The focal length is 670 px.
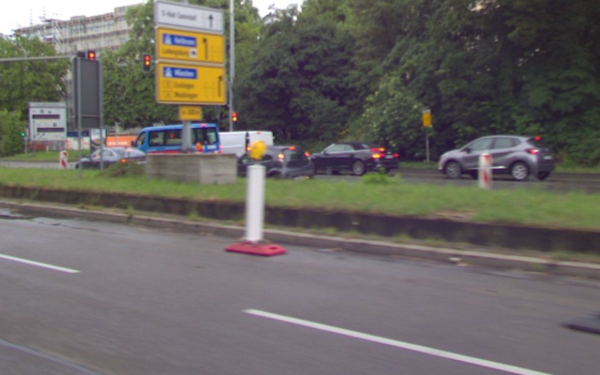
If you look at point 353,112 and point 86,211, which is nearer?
point 86,211

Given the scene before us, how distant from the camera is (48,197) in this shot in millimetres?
17418

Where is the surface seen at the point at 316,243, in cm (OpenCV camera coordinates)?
(25, 83, 1048)

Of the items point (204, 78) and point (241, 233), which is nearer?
point (241, 233)

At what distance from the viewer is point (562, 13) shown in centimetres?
2891

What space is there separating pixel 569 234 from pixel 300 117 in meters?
33.5

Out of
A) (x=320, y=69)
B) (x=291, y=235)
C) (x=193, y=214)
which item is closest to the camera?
(x=291, y=235)

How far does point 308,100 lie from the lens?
4102 centimetres

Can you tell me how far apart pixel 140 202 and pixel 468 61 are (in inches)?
898

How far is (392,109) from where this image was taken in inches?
1311

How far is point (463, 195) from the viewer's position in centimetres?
1231

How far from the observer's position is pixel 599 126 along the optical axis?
30083 mm

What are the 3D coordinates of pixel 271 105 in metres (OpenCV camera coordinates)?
(-1.71, -4.94, 41.25)

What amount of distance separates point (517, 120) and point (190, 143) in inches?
580

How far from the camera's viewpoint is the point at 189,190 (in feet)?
49.9

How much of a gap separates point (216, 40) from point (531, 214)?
10563mm

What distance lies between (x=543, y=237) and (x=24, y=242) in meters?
8.58

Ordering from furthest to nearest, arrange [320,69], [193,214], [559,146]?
[320,69] → [559,146] → [193,214]

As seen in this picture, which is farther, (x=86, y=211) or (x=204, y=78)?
(x=204, y=78)

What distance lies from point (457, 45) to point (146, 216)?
25554 mm

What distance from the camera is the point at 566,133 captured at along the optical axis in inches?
1217

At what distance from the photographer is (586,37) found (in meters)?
36.6

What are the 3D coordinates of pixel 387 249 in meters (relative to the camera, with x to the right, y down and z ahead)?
(1.24, 0.85, 9.60)
